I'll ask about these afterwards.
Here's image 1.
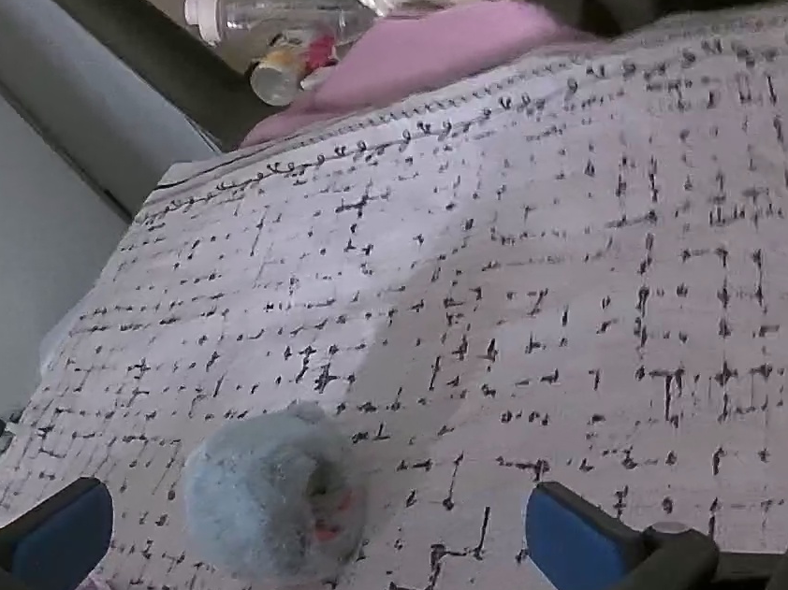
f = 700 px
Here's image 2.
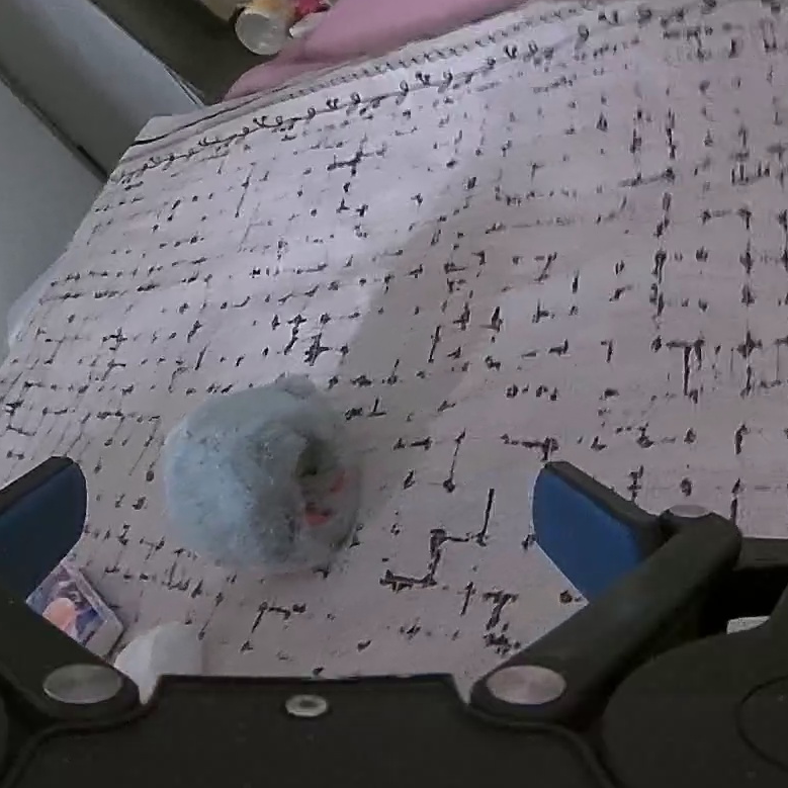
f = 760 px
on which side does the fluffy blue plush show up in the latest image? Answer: Left.
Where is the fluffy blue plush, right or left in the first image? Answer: Left.
